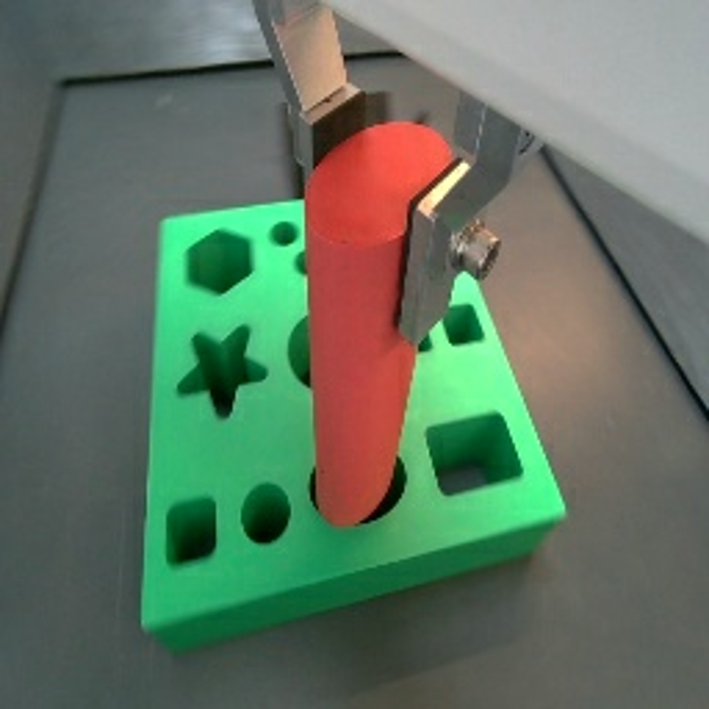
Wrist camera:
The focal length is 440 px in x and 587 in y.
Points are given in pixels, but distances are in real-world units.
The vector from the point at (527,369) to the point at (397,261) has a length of 26.8 centimetres.
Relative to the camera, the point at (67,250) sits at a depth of 39.3 centimetres.
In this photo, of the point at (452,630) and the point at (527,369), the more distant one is the point at (527,369).
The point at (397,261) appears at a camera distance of 12.0 centimetres.
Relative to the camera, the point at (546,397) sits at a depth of 34.0 centimetres.
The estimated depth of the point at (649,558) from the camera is 28.5 centimetres.
